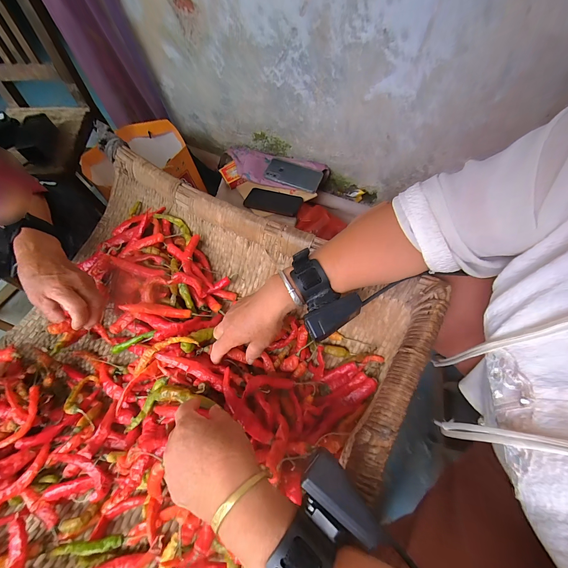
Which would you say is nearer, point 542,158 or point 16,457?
point 542,158

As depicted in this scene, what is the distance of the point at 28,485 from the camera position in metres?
0.322

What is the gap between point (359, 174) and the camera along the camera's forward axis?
842 millimetres

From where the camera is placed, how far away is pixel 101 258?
46.9 cm

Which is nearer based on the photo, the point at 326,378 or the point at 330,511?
the point at 330,511

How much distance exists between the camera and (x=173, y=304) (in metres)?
0.423

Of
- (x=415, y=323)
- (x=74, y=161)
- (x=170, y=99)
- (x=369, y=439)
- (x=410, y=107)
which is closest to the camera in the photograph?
(x=369, y=439)

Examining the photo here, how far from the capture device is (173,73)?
2.387 ft

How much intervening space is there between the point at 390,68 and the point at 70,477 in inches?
35.46

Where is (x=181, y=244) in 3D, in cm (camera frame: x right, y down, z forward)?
(-18.5, -7.0, 48.5)

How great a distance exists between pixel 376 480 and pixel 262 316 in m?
0.195

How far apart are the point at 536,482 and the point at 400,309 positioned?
0.200m

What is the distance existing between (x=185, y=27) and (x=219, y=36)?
85 millimetres

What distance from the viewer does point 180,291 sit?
1.384ft

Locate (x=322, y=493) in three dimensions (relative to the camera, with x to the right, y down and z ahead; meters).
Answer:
(0.029, 0.162, 0.203)

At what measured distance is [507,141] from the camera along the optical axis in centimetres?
63.9

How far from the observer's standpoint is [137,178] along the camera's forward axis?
1.666 feet

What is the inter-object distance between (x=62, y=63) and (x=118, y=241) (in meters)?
0.632

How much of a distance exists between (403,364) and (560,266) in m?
0.154

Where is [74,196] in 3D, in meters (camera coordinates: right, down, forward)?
(-0.388, -0.161, 0.496)

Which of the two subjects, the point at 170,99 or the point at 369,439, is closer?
the point at 369,439

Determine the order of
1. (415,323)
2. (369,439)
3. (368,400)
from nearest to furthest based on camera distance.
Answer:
(369,439) < (415,323) < (368,400)

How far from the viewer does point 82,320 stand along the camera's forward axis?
35.5cm
